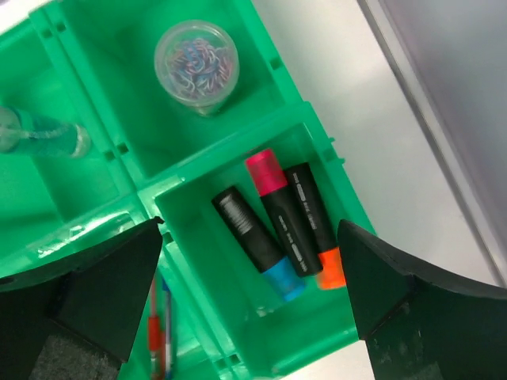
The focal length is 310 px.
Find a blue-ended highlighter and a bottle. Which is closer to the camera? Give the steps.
Blue-ended highlighter: pixel (252, 235), depth ≈ 25.4 cm
Bottle: pixel (27, 134), depth ≈ 20.9 cm
Compare the depths: 20.9 < 25.4
Closer to the camera: bottle
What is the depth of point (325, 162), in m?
0.189
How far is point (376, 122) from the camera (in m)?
0.265
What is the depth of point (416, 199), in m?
0.265
